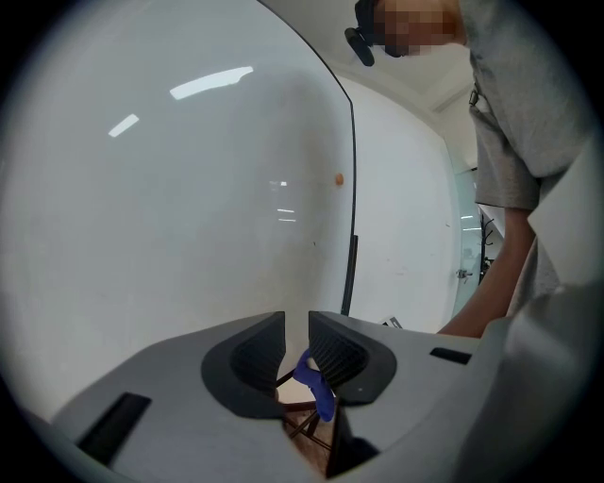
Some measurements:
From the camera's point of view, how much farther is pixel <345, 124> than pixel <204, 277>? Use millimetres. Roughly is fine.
264 mm

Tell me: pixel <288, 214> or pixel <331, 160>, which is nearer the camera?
pixel <288, 214>

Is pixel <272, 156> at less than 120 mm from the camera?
no

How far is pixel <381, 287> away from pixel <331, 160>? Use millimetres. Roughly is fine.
787 mm

